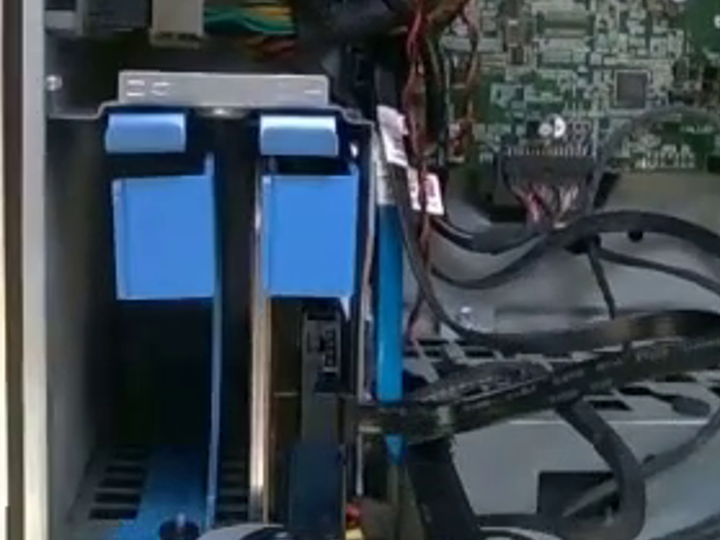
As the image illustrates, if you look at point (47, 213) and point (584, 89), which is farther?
point (584, 89)

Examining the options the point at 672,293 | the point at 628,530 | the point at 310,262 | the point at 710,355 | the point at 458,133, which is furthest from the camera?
the point at 672,293

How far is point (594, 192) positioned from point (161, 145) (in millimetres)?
196

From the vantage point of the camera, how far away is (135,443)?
1.048 feet

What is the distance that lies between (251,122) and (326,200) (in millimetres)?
24

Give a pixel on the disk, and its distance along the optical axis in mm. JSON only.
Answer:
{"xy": [292, 391], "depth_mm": 231}

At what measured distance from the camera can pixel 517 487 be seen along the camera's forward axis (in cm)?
29.7

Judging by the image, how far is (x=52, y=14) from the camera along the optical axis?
0.213 metres

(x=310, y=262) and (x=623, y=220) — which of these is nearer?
(x=310, y=262)

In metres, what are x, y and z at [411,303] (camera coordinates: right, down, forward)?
(0.018, 0.011, 0.373)

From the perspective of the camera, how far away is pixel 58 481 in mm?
232

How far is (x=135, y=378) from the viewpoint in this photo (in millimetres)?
345

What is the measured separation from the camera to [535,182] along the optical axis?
0.359 meters

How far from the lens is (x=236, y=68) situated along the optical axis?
28.7 cm

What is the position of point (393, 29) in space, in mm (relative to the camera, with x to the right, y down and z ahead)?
(10, -70, 294)

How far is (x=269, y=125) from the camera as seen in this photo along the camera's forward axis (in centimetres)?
21.0

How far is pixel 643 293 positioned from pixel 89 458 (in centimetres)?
20.9
